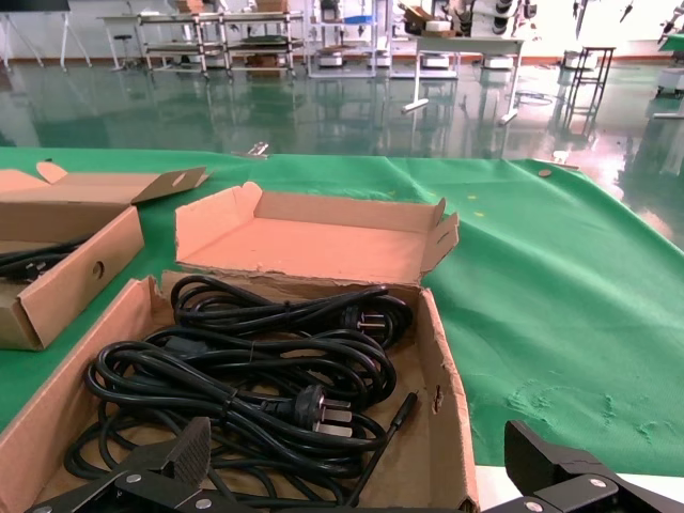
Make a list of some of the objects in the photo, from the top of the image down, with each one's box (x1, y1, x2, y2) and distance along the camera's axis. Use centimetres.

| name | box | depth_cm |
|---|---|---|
| metal shelf rack | [304, 0, 379, 78] | 448.5 |
| metal shelf rack | [385, 0, 461, 79] | 423.6 |
| metal shelf rack | [138, 13, 229, 79] | 476.8 |
| white table | [98, 14, 144, 71] | 492.3 |
| white table | [402, 36, 524, 125] | 291.3 |
| black stool | [571, 46, 616, 105] | 396.7 |
| open cardboard box | [0, 161, 206, 349] | 46.6 |
| open cardboard box | [0, 183, 478, 513] | 45.3 |
| black power cable | [0, 235, 91, 282] | 40.7 |
| black power cable | [65, 277, 416, 509] | 29.7 |
| white table | [476, 466, 684, 513] | 24.3 |

